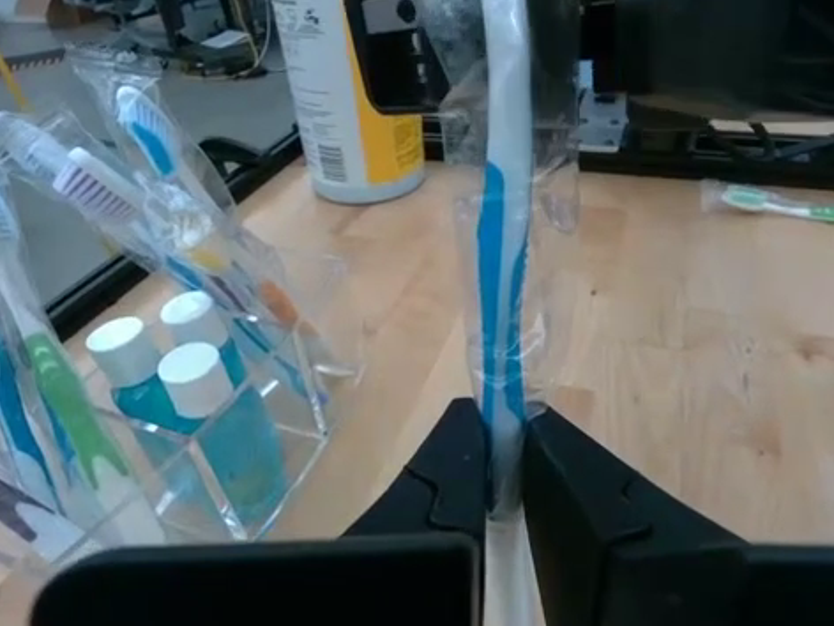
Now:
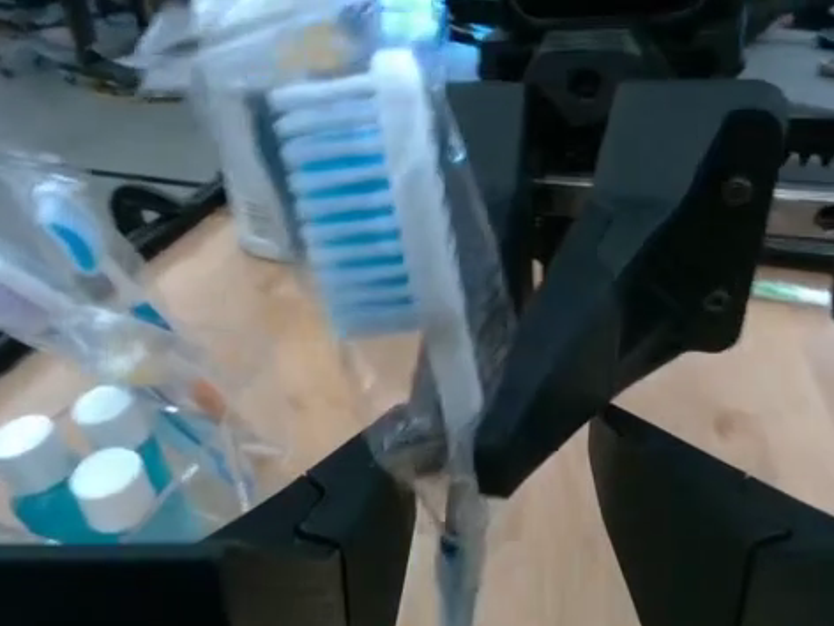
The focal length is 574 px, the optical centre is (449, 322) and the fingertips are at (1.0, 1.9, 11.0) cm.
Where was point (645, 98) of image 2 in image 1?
out of view
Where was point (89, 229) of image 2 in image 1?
[166, 134]
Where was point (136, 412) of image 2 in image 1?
[215, 316]
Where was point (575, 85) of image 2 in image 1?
out of view
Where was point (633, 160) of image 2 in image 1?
out of view
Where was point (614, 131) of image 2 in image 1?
out of view
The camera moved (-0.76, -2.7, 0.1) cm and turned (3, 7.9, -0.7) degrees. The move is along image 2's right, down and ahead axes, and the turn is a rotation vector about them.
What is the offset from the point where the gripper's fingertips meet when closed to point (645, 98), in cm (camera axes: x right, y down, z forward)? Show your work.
In image 1: out of view, so can't triangulate
Depth ≈ 10.8 cm
Right of the camera = (x - centre x) × depth / focal length = (645 - 449) × 10.8 / 574 = 3.7 cm
Down from the camera = (y - centre y) × depth / focal length = (98 - 322) × 10.8 / 574 = -4.2 cm
From the fingertips = (right, down, depth) - fingertips = (3.7, -4.2, 10.8) - (1.0, 1.9, 11.0) = (2.7, -6.1, -0.2) cm
Between the fingers? no
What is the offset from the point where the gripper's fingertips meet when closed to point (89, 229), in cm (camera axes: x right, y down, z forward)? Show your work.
In image 1: (166, 134)
Lens distortion: small
Without the rotation = (166, 134) rotated by (-3, -7.9, 0.7) degrees = (68, 149)
Parallax in y = 149 - 229 = -80 px
Pixels from centre = 149 - 322 = -173 px
Depth = (focal length × move down - pixels from centre × move ahead) / parallax = (574 × (-2.7) - (-173) × 0.1) / (-80) = (-1549.8 - (-17.3)) / (-80) = -1532.5 / (-80) = 19.2 cm
Right of the camera = (x - centre x) × depth / focal length = (89 - 449) × 19.2 / 574 = -12.0 cm
Down from the camera = (y - centre y) × depth / focal length = (229 - 322) × 19.2 / 574 = -3.1 cm
From the fingertips = (right, down, depth) - fingertips = (-12.0, -3.1, 19.2) - (1.0, 1.9, 11.0) = (-13.0, -5.0, 8.2) cm
Between the fingers? no
